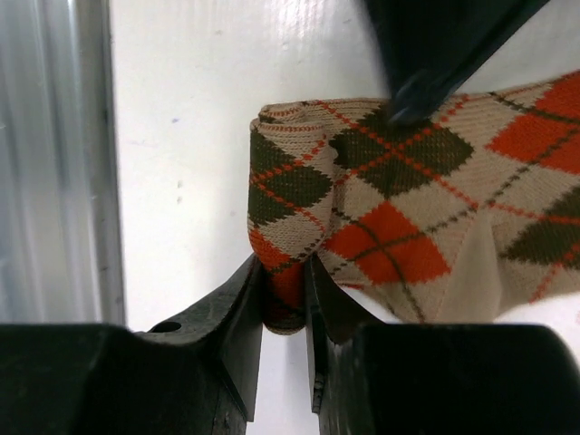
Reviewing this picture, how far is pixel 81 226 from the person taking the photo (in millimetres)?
187

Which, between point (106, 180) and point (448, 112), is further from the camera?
point (106, 180)

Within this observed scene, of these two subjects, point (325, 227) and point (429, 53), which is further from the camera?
point (325, 227)

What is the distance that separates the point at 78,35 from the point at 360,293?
0.548 ft

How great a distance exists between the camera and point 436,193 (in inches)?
5.37

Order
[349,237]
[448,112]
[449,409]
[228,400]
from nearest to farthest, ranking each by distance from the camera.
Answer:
[449,409], [228,400], [448,112], [349,237]

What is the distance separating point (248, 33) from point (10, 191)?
156 millimetres

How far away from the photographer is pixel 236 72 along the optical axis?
0.14m

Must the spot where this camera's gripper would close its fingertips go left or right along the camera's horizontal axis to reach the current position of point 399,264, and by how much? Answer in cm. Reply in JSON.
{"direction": "right", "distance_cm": 4.7}

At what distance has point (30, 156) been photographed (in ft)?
0.59

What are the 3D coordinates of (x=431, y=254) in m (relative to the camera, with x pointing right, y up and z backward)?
(0.053, -0.015, -0.141)

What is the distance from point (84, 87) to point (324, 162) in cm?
12.0

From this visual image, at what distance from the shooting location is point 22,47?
161mm

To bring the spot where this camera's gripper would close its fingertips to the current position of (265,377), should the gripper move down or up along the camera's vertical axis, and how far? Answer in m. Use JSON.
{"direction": "down", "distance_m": 0.069}

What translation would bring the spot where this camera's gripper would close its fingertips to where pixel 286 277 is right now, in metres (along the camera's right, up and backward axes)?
(0.001, -0.005, 0.015)

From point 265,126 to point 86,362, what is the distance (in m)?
0.10

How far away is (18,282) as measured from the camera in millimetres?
209

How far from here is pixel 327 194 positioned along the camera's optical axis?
12.9 cm

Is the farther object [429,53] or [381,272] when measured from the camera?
[381,272]

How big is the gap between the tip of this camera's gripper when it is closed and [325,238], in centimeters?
1.9

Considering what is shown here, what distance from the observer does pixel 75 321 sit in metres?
0.21

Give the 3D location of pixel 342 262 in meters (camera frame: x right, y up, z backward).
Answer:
(0.019, -0.020, -0.150)

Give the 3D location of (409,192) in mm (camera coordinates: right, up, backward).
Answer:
(44, 9, -139)

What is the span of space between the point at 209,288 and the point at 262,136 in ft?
0.30

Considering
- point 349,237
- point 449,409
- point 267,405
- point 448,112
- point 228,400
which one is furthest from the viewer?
point 267,405

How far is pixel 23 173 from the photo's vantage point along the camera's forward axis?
184 millimetres

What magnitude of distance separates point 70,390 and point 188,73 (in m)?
0.14
